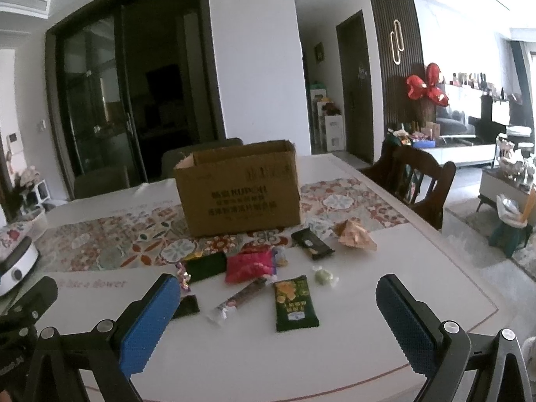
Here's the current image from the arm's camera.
If the robot picked up the long bar at 237,298, it would carry it to the orange wrapper at 354,235 by moving it to the right in the frame.
Which way the orange wrapper at 354,235 moves to reach the dark green pack at 205,266, left or right in the image: left.
In image terms, the vertical direction the green chip bag at 295,303 must move to reach the orange wrapper at 354,235 is up.
Horizontal move in the image needed to bring the pale candy at 324,276 to the open cardboard box at 237,188: left.
Sliding the green chip bag at 295,303 over to the open cardboard box at 237,188 would move it in the image in this vertical direction: up.
Vertical direction of the open cardboard box at 237,188 from the dark green pack at 205,266 in the frame: up
